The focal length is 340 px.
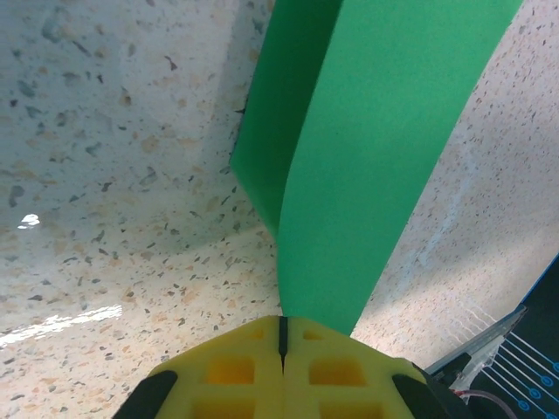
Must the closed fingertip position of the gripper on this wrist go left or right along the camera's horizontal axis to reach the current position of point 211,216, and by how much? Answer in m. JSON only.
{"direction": "left", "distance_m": 0.022}

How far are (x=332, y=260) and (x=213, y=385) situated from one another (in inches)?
2.88

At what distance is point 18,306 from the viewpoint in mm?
83

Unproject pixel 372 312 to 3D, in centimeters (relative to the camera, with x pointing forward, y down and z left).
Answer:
(21.3, 6.5, -5.8)

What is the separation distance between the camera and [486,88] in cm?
15.2

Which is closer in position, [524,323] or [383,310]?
[383,310]

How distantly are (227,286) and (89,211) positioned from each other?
57mm

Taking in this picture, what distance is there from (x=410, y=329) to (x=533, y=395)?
0.551m

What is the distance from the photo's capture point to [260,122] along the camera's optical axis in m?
0.088

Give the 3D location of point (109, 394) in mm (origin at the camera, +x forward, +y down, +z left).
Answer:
(118, 65, 59)

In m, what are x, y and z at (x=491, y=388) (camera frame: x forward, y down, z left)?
(0.676, 0.360, -0.426)

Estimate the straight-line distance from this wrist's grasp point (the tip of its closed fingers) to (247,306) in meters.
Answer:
0.046

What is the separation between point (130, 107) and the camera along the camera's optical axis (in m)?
0.074

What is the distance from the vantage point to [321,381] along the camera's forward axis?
0.070 m

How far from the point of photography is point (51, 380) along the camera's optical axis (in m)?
0.100

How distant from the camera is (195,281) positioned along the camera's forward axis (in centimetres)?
11.3

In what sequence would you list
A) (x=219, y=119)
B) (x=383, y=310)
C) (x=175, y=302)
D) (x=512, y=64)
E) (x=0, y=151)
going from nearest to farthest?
(x=0, y=151), (x=219, y=119), (x=175, y=302), (x=512, y=64), (x=383, y=310)

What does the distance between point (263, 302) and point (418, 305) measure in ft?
0.542

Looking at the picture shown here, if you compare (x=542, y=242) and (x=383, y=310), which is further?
(x=542, y=242)

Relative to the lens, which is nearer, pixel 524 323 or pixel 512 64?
pixel 512 64

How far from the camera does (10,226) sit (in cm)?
7.3

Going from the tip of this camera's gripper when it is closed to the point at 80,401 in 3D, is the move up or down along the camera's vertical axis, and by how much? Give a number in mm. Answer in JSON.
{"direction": "down", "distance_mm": 30}

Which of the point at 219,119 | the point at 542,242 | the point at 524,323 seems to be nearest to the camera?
the point at 219,119

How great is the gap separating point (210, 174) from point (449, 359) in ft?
1.590

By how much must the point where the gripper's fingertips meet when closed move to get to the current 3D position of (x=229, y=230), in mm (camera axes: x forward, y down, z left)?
(16, -27, 17)

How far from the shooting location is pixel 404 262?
200 mm

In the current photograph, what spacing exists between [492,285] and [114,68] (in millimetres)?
414
